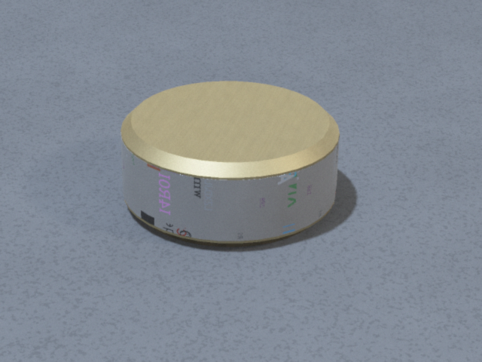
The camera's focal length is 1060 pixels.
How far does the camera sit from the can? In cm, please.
Roughly 37.7 cm
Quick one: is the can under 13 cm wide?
Yes
